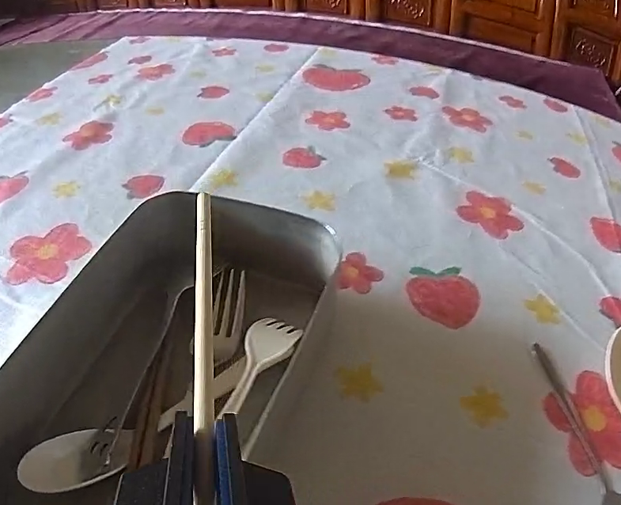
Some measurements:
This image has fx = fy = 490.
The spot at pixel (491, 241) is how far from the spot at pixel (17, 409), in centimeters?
The spot at pixel (17, 409) and the spot at pixel (491, 241) sit about 33 cm from each other.
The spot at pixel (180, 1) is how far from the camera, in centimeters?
The spot at pixel (180, 1) appears at a camera distance of 129 cm.
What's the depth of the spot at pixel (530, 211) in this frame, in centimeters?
The estimated depth of the spot at pixel (530, 211) from the camera is 38 cm.
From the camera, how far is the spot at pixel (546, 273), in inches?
From the viewpoint of this photo, the spot at pixel (546, 273) is 13 in away.
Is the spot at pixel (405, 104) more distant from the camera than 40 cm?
yes
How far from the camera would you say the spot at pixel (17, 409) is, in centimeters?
The spot at pixel (17, 409) appears at a camera distance of 19 cm.
